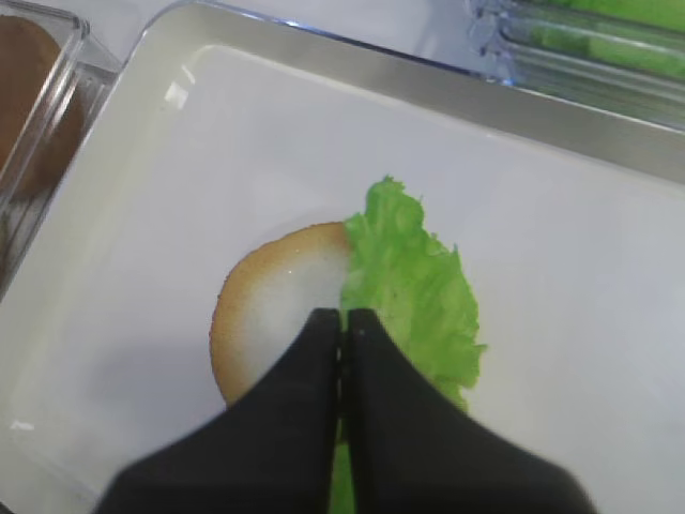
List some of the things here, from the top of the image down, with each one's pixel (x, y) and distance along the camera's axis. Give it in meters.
- brown patty: [28, 54]; 0.266 m
- clear plastic container: [621, 66]; 0.179 m
- clear plastic container: [80, 76]; 0.266 m
- white tray: [225, 133]; 0.273 m
- brown patty: [227, 341]; 0.223 m

